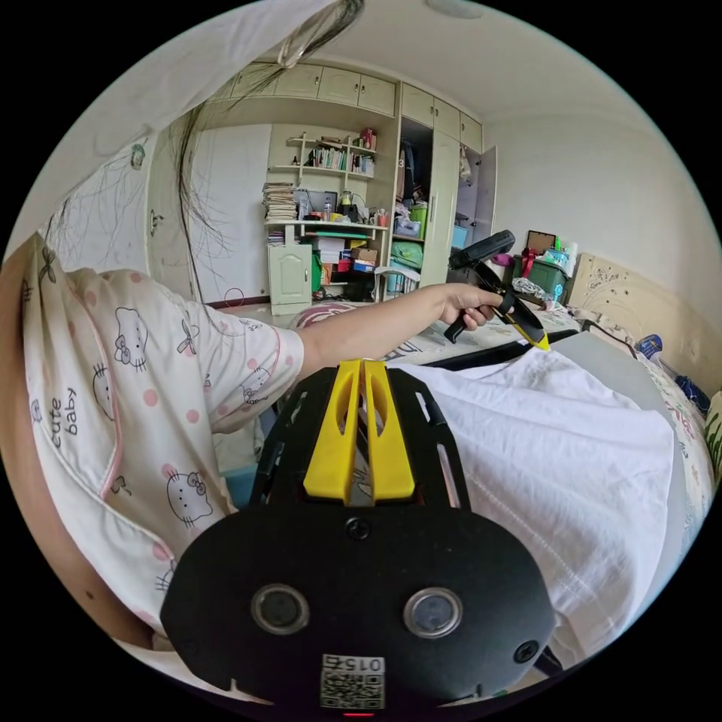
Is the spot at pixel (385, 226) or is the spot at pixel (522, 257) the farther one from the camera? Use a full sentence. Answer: As for the spot at pixel (385, 226) and the spot at pixel (522, 257), the farther away is the spot at pixel (385, 226).
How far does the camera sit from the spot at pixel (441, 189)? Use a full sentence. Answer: The spot at pixel (441, 189) is at a depth of 225 centimeters.
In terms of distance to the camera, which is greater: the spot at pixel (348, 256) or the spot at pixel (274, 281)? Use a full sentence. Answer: Between the spot at pixel (348, 256) and the spot at pixel (274, 281), the one lying at greater depth is the spot at pixel (348, 256).
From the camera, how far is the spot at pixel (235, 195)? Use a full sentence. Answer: The distance between the lens and the spot at pixel (235, 195) is 204 centimeters.
